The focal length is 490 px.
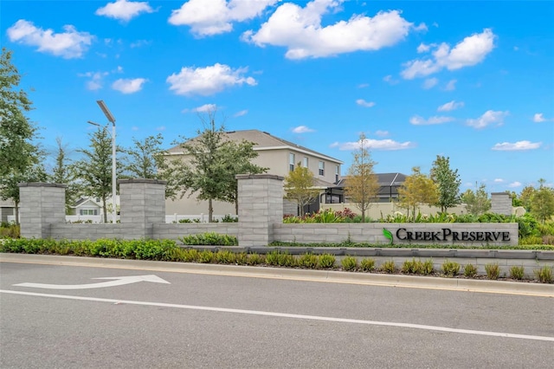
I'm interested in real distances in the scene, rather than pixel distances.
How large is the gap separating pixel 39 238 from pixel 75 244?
2909mm

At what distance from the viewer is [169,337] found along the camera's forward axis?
633 cm

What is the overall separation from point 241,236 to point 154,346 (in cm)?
820

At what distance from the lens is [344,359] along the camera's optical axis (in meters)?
5.46

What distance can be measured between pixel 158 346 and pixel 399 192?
118 feet

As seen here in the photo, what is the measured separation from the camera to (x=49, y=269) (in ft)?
41.9

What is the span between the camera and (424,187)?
3769cm

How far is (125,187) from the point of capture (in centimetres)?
1576

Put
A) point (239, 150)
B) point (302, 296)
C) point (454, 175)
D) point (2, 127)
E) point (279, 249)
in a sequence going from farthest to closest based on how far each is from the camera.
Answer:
point (454, 175) > point (239, 150) > point (2, 127) > point (279, 249) > point (302, 296)

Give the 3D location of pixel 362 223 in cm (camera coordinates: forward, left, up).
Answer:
(1382, -241, -111)

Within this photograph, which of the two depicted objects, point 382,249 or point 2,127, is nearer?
point 382,249

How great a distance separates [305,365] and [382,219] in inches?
431

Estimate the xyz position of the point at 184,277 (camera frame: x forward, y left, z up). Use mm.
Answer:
(11234, 2117, -2137)

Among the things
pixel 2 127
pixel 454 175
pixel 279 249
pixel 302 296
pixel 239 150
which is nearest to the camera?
pixel 302 296

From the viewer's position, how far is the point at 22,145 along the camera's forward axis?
71.1 feet

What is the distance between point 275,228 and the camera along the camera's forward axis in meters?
14.3

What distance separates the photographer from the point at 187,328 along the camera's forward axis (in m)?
6.73

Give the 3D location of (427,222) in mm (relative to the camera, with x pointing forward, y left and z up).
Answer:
(14445, -4435, -1112)

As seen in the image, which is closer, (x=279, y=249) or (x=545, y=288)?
(x=545, y=288)

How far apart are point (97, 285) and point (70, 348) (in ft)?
15.0

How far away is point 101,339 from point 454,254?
8.32 metres

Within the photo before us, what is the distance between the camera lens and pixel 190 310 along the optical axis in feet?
25.8

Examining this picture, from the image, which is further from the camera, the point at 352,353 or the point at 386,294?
the point at 386,294
